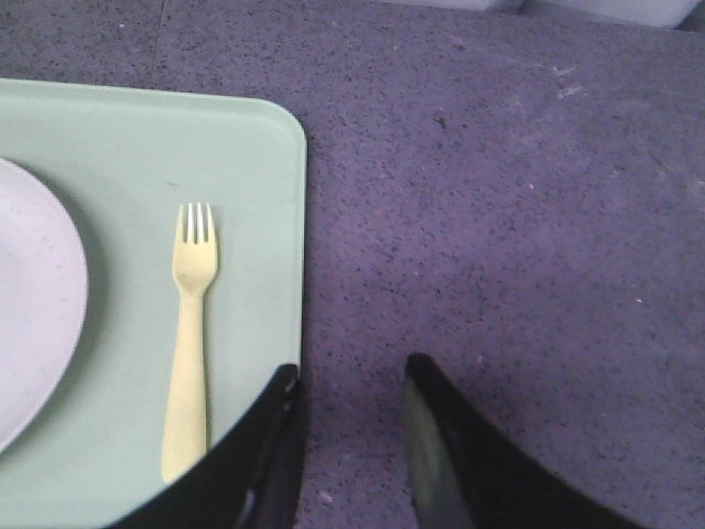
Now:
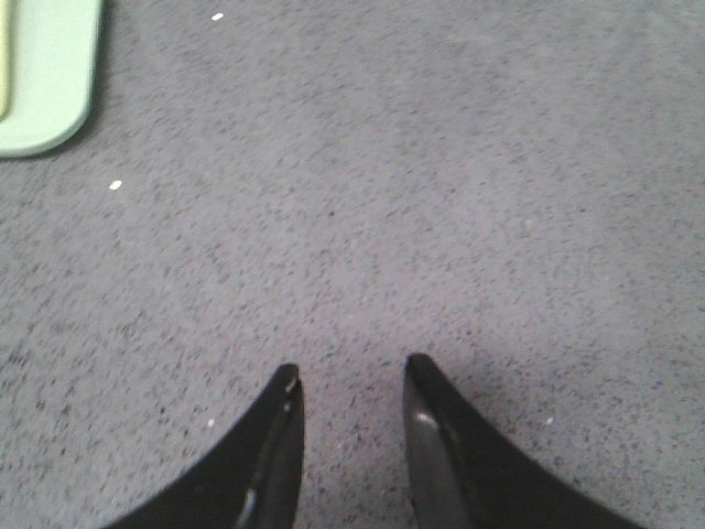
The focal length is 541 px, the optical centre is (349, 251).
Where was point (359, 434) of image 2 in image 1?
out of view
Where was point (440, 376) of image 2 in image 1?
on the gripper
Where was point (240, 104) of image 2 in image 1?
hidden
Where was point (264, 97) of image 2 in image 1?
hidden
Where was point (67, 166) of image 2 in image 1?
out of view
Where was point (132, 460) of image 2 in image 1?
out of view
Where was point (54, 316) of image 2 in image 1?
out of view
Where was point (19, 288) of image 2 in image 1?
out of view
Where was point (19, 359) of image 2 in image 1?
out of view
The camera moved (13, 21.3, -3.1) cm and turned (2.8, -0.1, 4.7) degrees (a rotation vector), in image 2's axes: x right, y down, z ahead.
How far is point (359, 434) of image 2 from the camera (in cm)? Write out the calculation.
In image 1: out of view, so can't triangulate
Depth by eye ≈ 25.1 cm
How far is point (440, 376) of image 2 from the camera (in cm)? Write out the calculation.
In image 1: it moves with the camera, so can't triangulate
Depth by eye ≈ 10.4 cm
